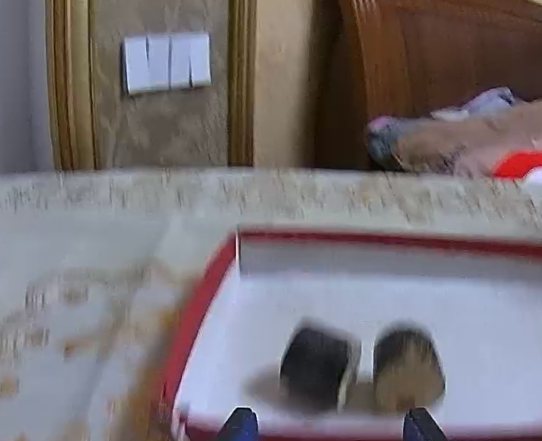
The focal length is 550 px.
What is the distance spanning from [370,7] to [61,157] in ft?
2.52

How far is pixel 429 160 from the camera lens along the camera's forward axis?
42.96 inches

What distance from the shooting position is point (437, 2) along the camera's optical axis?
1.42 m

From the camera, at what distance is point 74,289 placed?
15.14 inches

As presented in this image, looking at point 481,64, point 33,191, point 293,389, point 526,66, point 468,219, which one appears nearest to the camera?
point 293,389

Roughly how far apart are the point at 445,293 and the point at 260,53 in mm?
885

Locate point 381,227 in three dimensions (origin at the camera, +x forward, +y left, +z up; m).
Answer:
(0.494, -0.099, -0.006)

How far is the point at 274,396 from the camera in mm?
276

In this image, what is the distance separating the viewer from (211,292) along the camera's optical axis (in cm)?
32.7

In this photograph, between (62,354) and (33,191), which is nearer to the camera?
(62,354)

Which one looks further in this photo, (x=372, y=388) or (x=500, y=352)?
(x=500, y=352)

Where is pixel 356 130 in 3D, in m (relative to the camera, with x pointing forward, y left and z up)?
(1.232, -0.189, 0.203)

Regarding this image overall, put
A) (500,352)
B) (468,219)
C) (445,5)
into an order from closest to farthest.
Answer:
1. (500,352)
2. (468,219)
3. (445,5)

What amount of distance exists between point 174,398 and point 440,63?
1.39 meters

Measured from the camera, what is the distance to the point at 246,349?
12.41 inches

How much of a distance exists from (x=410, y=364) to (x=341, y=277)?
5.71 inches

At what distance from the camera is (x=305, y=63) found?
124.4 centimetres

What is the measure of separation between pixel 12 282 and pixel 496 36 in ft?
5.57

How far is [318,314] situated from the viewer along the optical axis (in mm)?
350

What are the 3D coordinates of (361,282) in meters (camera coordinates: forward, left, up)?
(0.386, -0.064, -0.043)

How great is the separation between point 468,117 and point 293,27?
535 millimetres

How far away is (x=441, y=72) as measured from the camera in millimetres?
1437

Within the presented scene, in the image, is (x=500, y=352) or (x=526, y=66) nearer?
(x=500, y=352)
